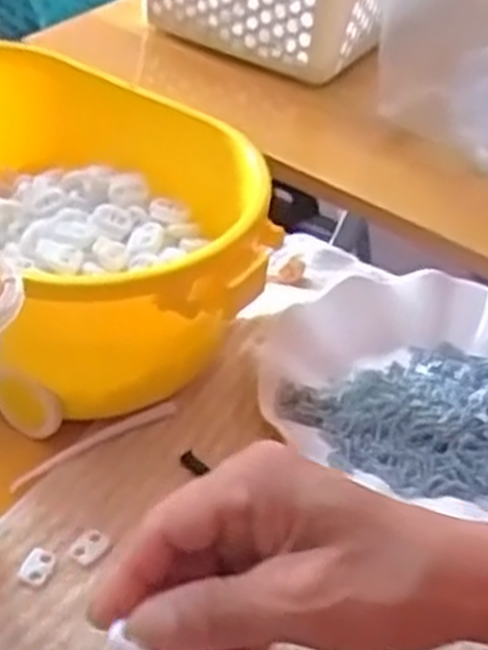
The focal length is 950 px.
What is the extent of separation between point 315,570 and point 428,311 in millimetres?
278

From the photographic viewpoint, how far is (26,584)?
15.22 inches

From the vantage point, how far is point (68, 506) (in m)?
0.421

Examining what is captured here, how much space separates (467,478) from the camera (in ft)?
1.498

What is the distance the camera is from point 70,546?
40.8 cm

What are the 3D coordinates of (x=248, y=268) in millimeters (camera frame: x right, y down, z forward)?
(2, -24, 423)

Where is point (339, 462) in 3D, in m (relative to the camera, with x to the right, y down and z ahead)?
(0.045, 0.066, 0.450)

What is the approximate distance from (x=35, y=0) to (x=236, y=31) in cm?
74.0

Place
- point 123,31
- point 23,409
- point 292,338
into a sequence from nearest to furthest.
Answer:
point 23,409 → point 292,338 → point 123,31

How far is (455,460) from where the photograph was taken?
1.514ft

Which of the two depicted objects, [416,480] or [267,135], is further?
[267,135]

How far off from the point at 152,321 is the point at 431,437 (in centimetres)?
15.3

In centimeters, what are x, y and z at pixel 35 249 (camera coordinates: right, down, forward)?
(-10.7, -3.8, 48.5)

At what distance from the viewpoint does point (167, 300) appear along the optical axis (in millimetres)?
405

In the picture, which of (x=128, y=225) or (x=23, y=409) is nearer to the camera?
(x=23, y=409)

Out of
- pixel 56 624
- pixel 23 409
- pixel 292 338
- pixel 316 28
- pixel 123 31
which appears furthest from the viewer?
pixel 123 31

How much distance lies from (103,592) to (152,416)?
0.161 meters

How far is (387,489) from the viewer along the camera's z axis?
1.465 ft

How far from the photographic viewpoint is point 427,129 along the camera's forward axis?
0.760m

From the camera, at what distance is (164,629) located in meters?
0.307

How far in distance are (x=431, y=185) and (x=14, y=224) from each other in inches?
13.25

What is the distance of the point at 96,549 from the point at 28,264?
6.21 inches

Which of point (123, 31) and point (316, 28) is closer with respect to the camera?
point (316, 28)
